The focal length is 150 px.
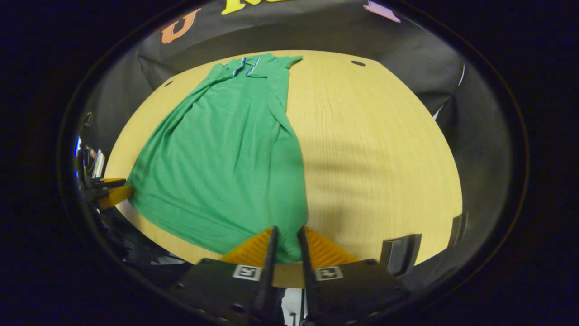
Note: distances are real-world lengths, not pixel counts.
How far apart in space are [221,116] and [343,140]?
0.663 feet

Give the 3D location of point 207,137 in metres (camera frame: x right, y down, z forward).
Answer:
(-0.130, -0.052, 0.196)

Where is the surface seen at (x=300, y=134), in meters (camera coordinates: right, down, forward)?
(0.013, -0.050, 0.195)

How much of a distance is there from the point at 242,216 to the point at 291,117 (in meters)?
0.172

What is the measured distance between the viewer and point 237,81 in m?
0.269

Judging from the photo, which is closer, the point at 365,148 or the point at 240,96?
the point at 365,148

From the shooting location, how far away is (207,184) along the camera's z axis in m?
0.164

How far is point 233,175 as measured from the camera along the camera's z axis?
16.9 centimetres

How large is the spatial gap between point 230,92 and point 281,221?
0.291 meters

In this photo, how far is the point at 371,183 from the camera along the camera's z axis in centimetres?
16.1

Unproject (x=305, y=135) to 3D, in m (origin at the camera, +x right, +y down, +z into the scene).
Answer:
(0.020, -0.049, 0.194)

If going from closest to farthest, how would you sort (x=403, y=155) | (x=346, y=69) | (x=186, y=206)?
(x=186, y=206) → (x=403, y=155) → (x=346, y=69)

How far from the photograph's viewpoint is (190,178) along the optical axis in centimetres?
16.7

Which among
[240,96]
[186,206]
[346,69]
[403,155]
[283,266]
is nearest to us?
[283,266]

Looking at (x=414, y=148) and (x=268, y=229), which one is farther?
(x=414, y=148)

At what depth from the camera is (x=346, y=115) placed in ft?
0.689

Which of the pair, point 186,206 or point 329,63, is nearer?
point 186,206

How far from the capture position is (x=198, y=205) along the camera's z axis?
0.151 metres

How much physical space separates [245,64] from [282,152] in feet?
1.266

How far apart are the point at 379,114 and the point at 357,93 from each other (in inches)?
2.87

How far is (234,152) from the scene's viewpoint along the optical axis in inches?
7.18

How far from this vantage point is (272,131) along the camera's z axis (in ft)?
0.646

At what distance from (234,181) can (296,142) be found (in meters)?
0.097
